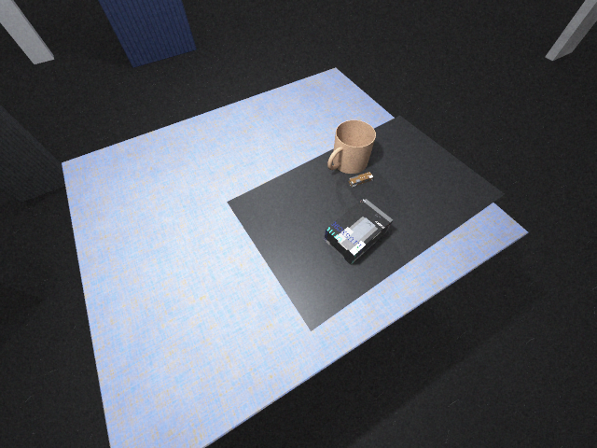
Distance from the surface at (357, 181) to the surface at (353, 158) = 6 centimetres
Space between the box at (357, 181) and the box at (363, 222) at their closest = 7 centimetres
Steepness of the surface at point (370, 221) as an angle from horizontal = 0 deg
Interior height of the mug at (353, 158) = 8 centimetres
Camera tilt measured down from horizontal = 58 deg
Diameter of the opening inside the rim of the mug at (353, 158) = 9 centimetres
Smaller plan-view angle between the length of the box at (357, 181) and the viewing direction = 70 deg
